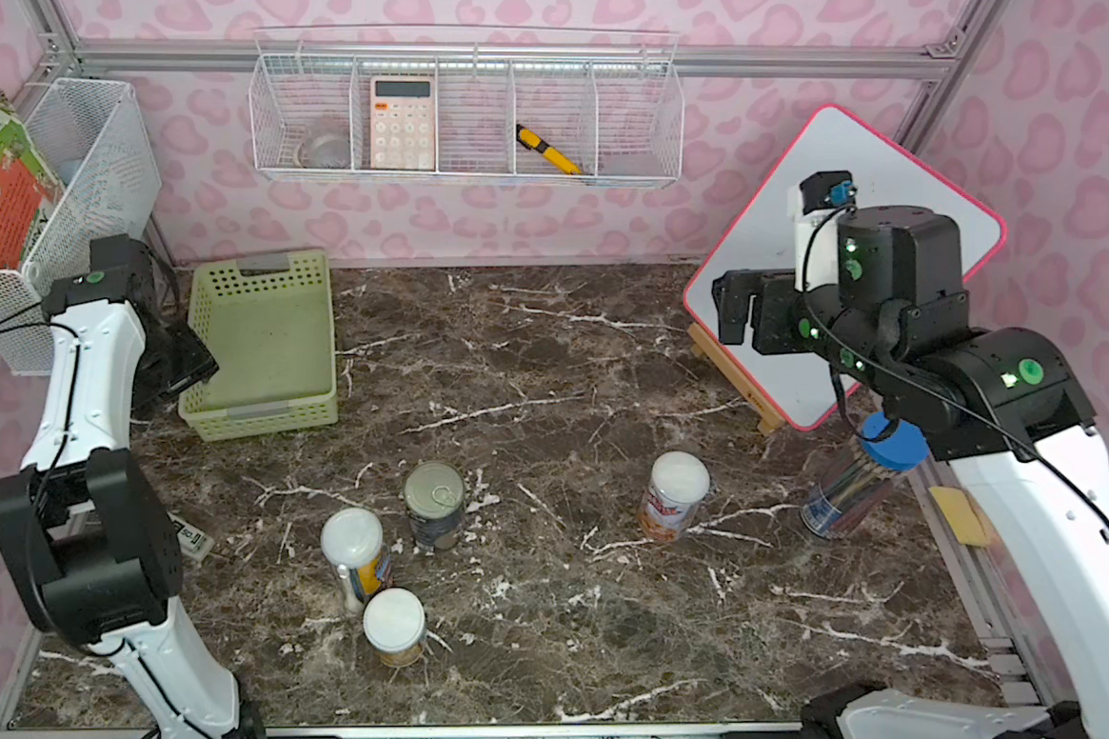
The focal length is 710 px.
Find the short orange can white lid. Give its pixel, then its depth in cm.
(394, 617), 78.7 cm
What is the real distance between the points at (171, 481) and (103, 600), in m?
0.50
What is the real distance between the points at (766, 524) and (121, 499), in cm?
78.0
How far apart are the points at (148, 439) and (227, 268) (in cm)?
29.0
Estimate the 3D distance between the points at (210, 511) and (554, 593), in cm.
46.2
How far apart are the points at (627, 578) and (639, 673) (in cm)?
10.9
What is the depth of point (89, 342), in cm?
57.7
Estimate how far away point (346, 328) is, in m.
1.15
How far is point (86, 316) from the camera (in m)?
0.60
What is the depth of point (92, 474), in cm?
48.6
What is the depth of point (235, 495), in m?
0.96
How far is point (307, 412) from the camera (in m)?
0.99
